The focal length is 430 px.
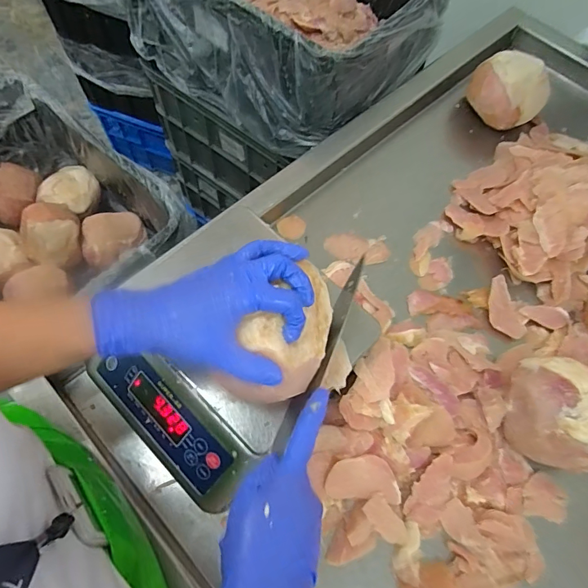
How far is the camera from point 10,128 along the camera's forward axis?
2.934ft

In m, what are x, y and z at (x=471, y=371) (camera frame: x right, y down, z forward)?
(0.223, 0.098, 0.545)

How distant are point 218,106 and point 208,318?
627 millimetres

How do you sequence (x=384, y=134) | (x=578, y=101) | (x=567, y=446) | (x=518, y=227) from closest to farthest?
(x=567, y=446)
(x=518, y=227)
(x=384, y=134)
(x=578, y=101)

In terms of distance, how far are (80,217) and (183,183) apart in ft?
1.14

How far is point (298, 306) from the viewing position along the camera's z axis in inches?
13.47

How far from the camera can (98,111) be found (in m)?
1.50

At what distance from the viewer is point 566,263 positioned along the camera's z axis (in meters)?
0.59

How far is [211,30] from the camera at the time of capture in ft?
2.26

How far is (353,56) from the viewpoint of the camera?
0.57 metres

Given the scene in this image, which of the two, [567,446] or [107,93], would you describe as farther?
[107,93]

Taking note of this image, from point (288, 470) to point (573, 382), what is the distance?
0.33 m

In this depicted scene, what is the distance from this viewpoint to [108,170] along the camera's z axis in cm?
98.7

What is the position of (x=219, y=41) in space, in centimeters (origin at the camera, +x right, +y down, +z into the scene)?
(-11.9, -40.3, 69.0)

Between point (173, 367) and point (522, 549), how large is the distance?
1.388 feet

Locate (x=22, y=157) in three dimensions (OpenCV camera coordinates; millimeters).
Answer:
(-618, -310, 982)

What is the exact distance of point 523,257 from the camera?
1.959ft

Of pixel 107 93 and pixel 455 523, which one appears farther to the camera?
pixel 107 93

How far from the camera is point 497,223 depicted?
0.64 metres

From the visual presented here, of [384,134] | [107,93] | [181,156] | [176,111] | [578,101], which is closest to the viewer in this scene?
[384,134]

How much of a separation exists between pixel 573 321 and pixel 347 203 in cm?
35.8

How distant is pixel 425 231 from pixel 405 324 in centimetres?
15.6

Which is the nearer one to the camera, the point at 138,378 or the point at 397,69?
the point at 138,378
